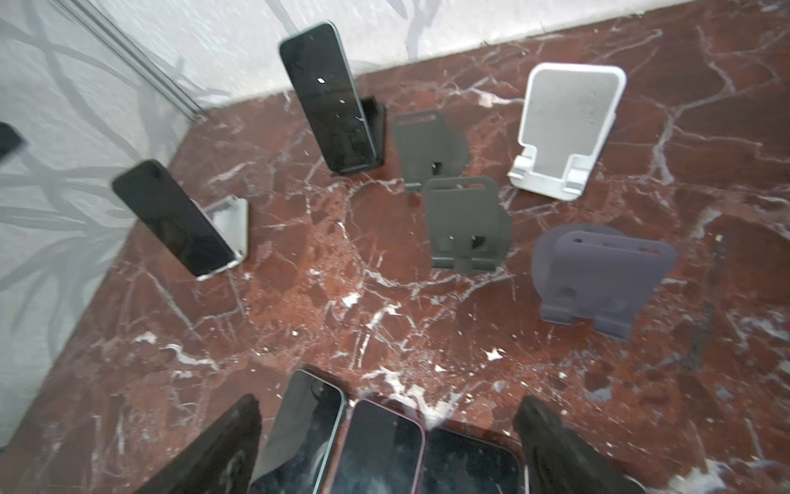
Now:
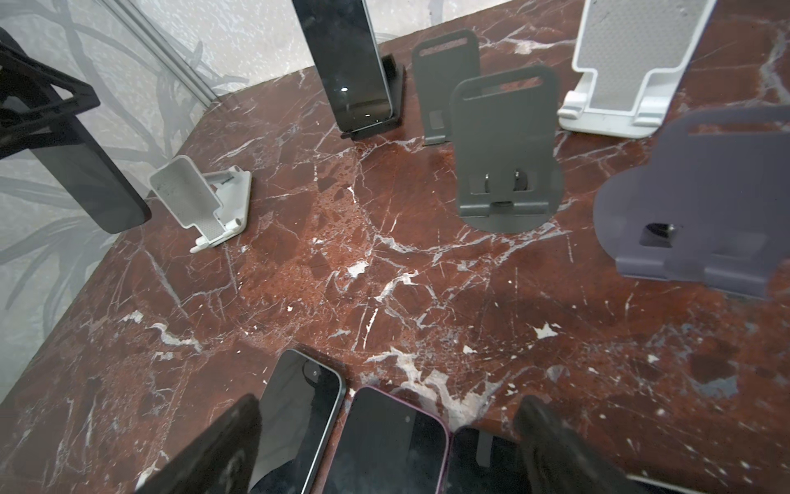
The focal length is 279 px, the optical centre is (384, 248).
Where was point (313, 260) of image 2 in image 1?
[312, 289]
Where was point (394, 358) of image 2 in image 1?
[383, 375]
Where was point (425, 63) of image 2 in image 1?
[402, 130]
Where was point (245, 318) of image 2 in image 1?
[255, 341]
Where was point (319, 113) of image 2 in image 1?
[307, 143]
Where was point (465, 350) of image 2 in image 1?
[437, 368]
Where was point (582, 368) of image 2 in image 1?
[517, 382]
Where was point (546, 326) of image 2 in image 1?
[494, 351]
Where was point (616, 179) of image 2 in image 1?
[547, 235]
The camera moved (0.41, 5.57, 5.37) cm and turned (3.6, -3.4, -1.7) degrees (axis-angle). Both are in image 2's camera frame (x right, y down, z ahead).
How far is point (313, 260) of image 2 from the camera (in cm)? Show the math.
Same point in image 1: (312, 289)
Lens distortion: small
Corrected for the turn = (312, 289) rotated by (-3.6, 3.4, 1.7) degrees = (327, 304)
Shift in y = 304 - 260 = 44 px
Pixels from centre = 304 - 248 = 56 px
Depth = (focal length * move down - pixels from centre * move ahead) / shift = (279 * 5.57 - 56 * 5.37) / 44 = (1554.03 - 300.72) / 44 = 1253.31 / 44 = 28.5 cm
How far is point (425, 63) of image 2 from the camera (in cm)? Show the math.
Same point in image 1: (402, 130)
Lens distortion: small, but non-square pixels can throw off triangulation
Depth: about 24.7 cm
